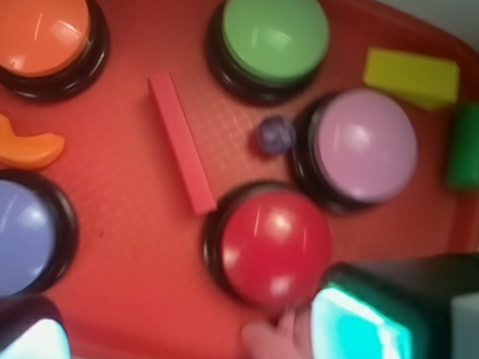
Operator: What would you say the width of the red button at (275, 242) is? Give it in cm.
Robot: ~7.0 cm.
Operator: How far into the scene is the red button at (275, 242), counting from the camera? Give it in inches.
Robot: ~7.9 in.
